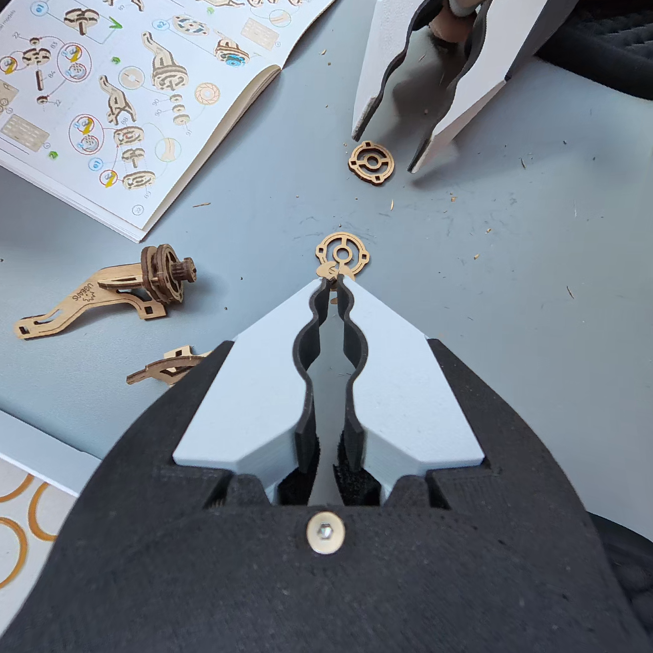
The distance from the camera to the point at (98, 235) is 18.0 centimeters.
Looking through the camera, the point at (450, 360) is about 8.8 centimeters away.
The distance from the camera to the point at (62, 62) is 18.3 centimeters.
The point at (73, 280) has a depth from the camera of 17.4 centimeters.
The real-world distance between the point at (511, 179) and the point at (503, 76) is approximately 7.2 centimeters.
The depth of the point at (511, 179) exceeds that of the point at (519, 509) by 15.9 centimeters.
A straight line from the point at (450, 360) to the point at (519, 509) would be 3.8 centimeters long.
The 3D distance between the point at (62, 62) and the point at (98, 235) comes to 10.7 centimeters.
